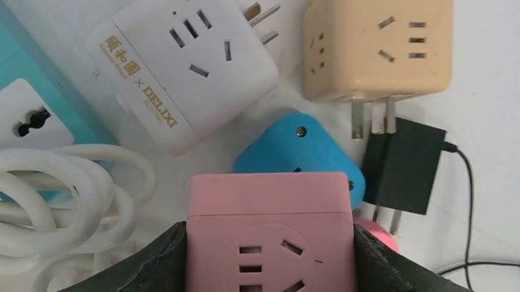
- Which way, right or left in the image, would the pink charger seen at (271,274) be shoved if the white power strip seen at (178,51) were pushed straight into it?
= right
- If the image were wrongly displayed as its mirror image, which way would one look from the white power strip to find the pink charger, left or right?
= left
